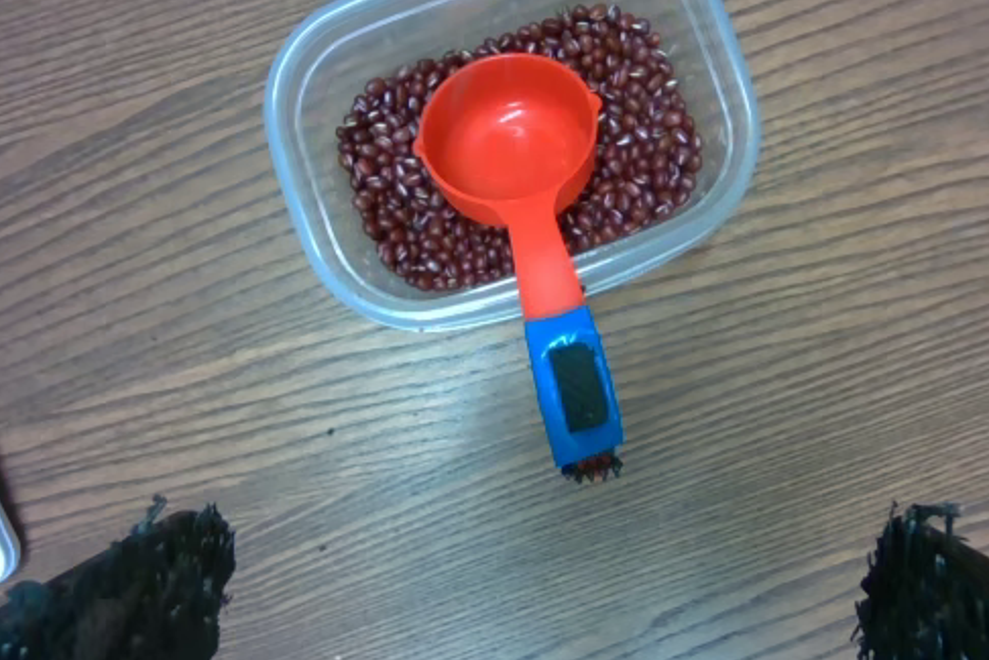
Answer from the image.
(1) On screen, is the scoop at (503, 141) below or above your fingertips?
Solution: above
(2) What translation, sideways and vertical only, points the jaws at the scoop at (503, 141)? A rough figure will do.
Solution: 1 inch to the left and 1 inch up
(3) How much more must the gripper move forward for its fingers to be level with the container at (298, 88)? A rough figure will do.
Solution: 6 inches
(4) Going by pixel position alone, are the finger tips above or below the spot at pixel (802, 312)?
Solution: below
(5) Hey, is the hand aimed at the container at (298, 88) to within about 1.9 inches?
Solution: no
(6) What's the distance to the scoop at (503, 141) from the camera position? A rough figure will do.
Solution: 10 inches
